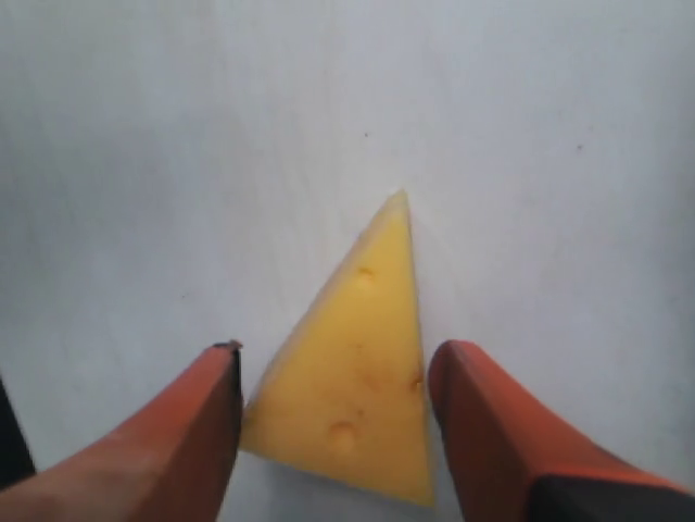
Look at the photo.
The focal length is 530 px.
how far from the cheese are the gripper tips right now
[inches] 0.3
